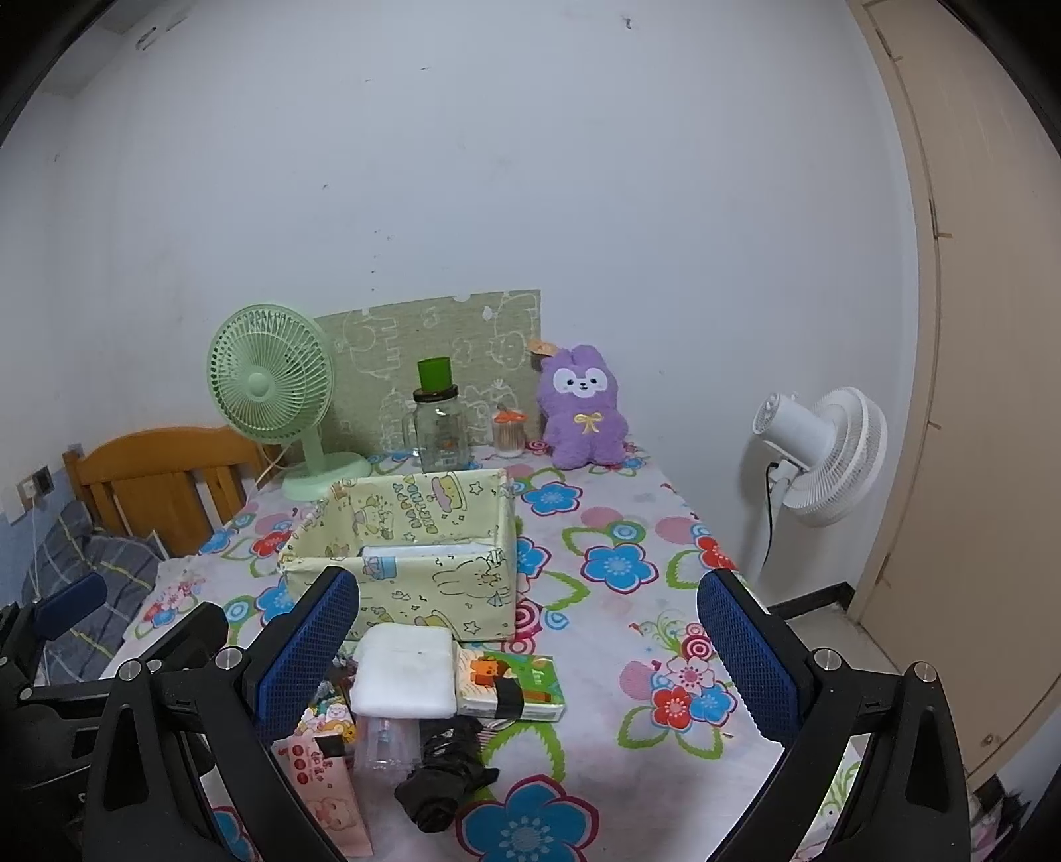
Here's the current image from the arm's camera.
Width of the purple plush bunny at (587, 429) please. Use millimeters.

Roughly 118 millimeters.

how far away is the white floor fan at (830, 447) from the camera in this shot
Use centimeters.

Roughly 61.0 centimeters from the viewpoint.

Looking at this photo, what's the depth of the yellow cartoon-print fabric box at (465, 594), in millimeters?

Approximately 301 millimeters.

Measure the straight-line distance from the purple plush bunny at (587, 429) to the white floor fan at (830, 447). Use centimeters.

Looks like 47.3 centimeters.

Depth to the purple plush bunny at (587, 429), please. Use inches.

Estimated at 24.9 inches.

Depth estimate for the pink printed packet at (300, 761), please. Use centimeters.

Around 17.9 centimeters.

